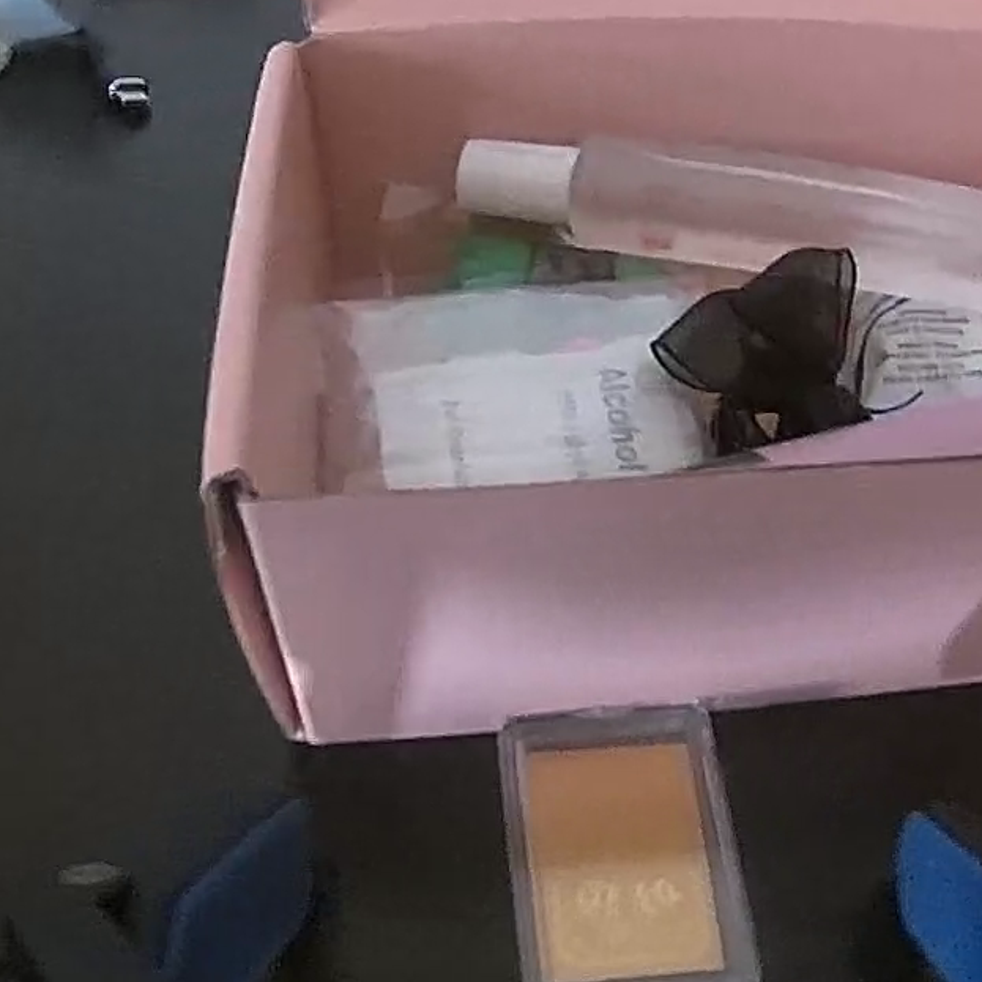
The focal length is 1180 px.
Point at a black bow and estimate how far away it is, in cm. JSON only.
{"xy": [765, 355], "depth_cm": 18.7}
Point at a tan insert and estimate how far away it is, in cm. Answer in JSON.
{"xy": [626, 875], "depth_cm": 15.4}
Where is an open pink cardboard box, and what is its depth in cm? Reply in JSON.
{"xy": [812, 599], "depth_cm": 15.7}
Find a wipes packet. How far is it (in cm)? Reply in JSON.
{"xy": [520, 426], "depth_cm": 18.9}
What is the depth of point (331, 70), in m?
0.205
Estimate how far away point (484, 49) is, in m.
0.207
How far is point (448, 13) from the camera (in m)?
0.204
